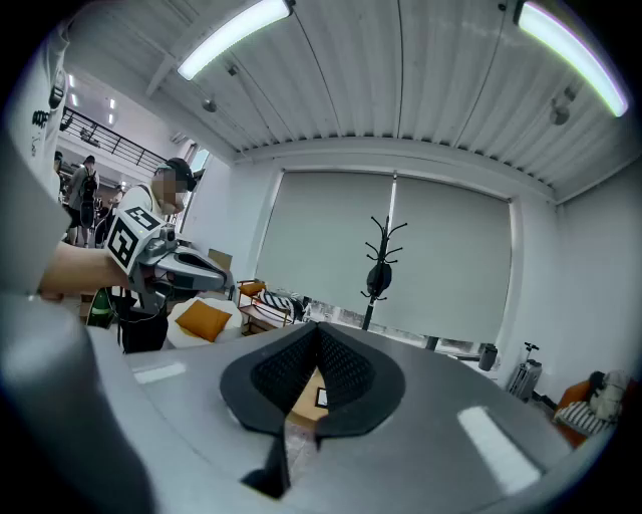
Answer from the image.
Point 195,211 — depth (feet)?
8.9

Measure the straight-line distance from point 237,177 to point 374,197. Give it in feet.
7.7

How far apart are point 344,257 and point 210,145 in real space, point to point (feet)?
9.1

Point 344,257 is less than 10 feet from camera, true?
yes

What is the depth value of point 374,197 (feet)?
5.7

Which is more close to camera, point 237,177 or point 204,314?
point 204,314

How much is the distance from point 195,211 to point 224,136 (feet)?
5.7

